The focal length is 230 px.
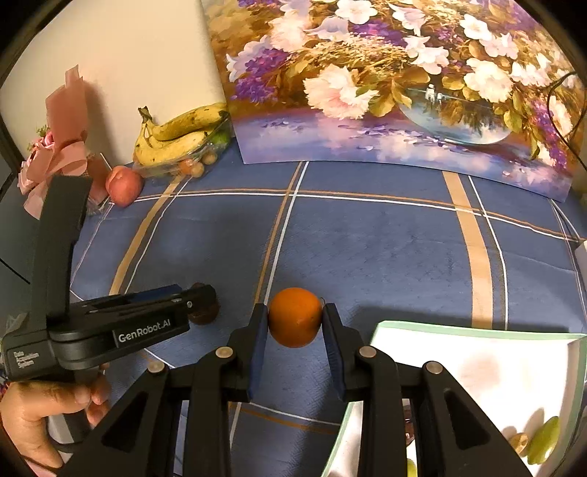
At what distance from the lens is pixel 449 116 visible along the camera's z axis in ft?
0.61

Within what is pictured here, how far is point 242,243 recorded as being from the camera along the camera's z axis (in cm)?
24.0

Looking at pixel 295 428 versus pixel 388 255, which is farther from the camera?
pixel 388 255

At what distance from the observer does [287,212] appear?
0.815ft

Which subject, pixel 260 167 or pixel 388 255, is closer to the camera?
pixel 388 255

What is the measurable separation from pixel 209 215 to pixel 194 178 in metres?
0.12

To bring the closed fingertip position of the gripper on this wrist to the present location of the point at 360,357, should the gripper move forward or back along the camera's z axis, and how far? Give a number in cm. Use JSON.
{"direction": "back", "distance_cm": 5.8}

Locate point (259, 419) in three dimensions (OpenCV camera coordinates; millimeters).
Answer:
(-27, 138, 146)

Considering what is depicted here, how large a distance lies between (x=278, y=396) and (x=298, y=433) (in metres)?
0.04

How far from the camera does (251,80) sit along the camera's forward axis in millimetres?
224

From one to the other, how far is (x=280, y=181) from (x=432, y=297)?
0.730ft

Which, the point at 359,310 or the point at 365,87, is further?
the point at 365,87

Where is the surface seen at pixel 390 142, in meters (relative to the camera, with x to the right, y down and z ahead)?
(0.125, -0.138, 0.243)

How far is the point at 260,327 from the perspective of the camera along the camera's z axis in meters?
0.10

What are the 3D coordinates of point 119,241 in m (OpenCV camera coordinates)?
(-0.297, -0.017, 0.303)

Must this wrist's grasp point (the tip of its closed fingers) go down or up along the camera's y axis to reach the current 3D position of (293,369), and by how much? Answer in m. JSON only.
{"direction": "down", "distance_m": 0.059}

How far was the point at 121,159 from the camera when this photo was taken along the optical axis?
470 millimetres

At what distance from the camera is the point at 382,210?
0.23 metres

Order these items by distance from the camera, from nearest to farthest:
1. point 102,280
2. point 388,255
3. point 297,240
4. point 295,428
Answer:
point 295,428 < point 388,255 < point 297,240 < point 102,280

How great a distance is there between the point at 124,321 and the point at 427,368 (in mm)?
141

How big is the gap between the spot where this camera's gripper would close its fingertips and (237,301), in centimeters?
9.4

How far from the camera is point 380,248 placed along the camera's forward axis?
0.662 ft

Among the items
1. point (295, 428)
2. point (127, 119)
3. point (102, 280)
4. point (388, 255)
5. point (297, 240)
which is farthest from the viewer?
point (127, 119)

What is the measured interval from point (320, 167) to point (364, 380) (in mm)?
268

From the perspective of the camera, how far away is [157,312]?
0.364ft

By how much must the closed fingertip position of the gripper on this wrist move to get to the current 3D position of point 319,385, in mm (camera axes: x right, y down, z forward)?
(20, 69, 25)

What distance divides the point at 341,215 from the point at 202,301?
0.16m
